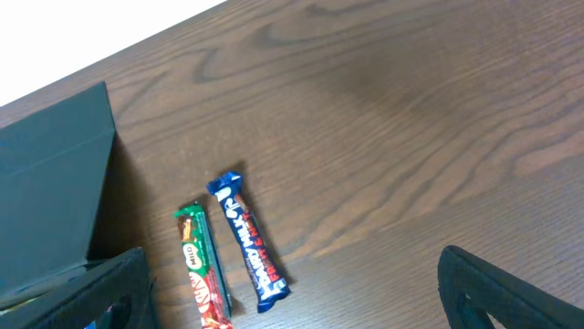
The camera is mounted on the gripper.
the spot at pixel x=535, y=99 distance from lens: 0.309 meters
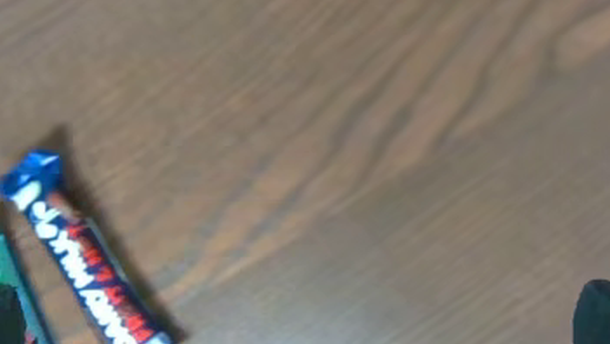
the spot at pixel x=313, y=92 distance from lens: 0.319 meters
